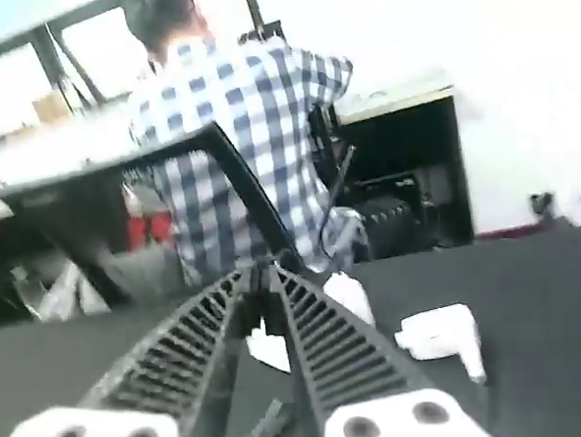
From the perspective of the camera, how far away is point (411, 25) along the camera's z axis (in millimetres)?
1462

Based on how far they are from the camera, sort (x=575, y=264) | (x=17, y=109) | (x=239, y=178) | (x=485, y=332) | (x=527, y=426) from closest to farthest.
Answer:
(x=527, y=426) < (x=485, y=332) < (x=575, y=264) < (x=239, y=178) < (x=17, y=109)

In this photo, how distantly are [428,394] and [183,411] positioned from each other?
0.044 meters

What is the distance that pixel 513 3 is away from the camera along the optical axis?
55.00 inches

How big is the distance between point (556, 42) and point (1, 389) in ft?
5.478

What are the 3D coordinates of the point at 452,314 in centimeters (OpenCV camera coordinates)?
(12.0, 7.1, 33.4)

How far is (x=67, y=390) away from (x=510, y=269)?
0.441m

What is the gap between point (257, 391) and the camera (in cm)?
36.2

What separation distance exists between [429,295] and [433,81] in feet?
3.923

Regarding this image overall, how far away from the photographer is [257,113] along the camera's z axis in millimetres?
779

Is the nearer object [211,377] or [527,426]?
[211,377]

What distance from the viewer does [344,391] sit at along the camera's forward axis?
87 millimetres

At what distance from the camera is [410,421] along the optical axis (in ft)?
0.242

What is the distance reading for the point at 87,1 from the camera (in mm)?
1641

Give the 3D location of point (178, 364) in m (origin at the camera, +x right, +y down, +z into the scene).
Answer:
(-0.024, 0.031, 0.095)

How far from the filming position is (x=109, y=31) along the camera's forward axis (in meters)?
1.720

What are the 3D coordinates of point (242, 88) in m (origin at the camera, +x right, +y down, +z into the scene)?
(-0.084, -0.228, 0.776)

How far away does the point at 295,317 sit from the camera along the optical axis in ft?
0.366

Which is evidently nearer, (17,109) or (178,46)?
(178,46)

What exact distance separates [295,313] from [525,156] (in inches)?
66.20

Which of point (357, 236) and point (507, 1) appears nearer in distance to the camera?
point (357, 236)

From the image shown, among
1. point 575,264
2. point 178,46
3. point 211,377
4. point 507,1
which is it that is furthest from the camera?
point 507,1

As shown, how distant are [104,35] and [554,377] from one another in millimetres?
1877
